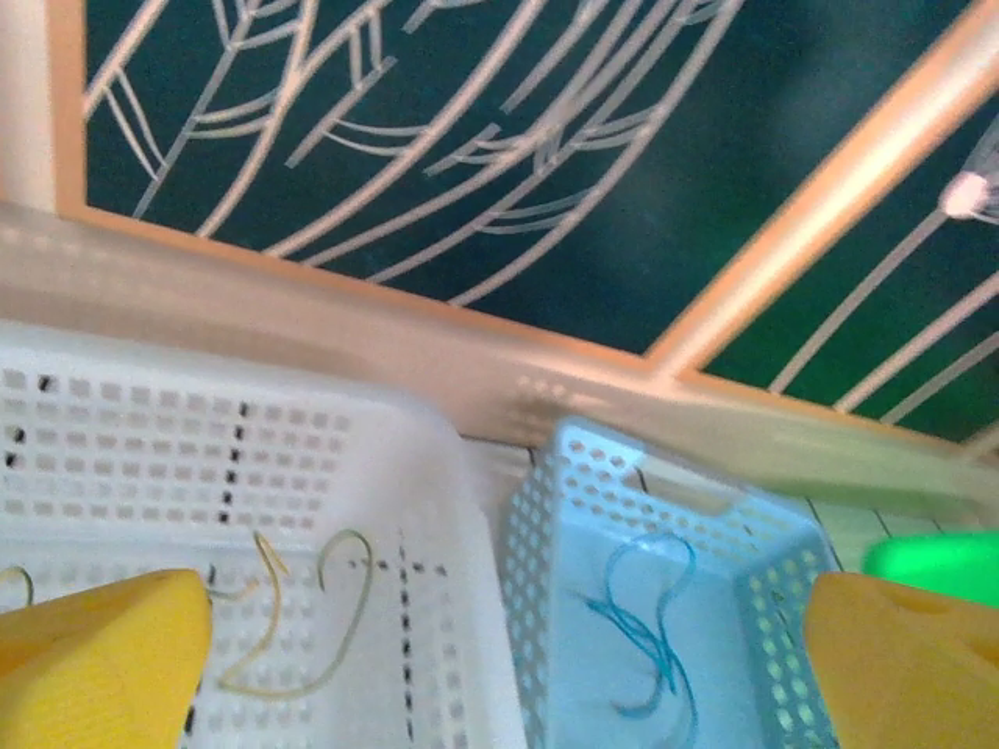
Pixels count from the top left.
the white basket at pixel column 141, row 453 left-right offset relative to the gripper - 6 in left.
the white basket at pixel column 141, row 453 forward offset from the gripper tips along the tool axis - 6 in.
fingertips to the light blue basket at pixel column 578, row 515 along approach axis - 10 in.
left/right shift for the light blue basket at pixel column 578, row 515 - 2 in right.
